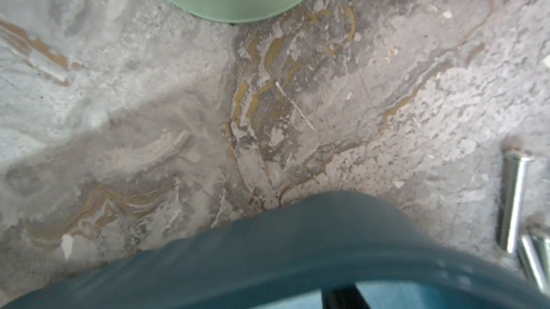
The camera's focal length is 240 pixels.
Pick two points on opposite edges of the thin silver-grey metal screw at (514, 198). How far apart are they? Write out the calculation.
Physical size ≈ 4.6 cm
Endpoints: (511, 254), (518, 151)
Size in pixels = √((518 - 511)² + (254 - 151)²) = 103 px
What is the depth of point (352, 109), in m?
0.105
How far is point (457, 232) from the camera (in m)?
0.109
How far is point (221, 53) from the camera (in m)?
0.106
